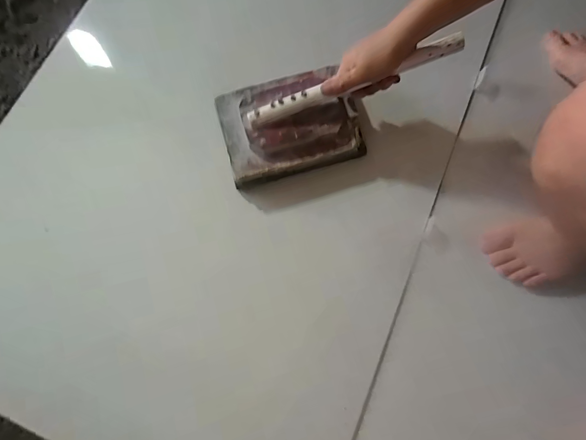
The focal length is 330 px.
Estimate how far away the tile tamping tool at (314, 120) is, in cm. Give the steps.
Opposite edges: (217, 113), (464, 48)
Actual size parallel to the image plane ~ 40.2 cm
Size in pixels = sqrt((464 - 217)**2 + (113 - 48)**2) = 255 px
Depth = focal length * actual size / size in pixels = 330 * 40.2 / 255 = 52.0 cm
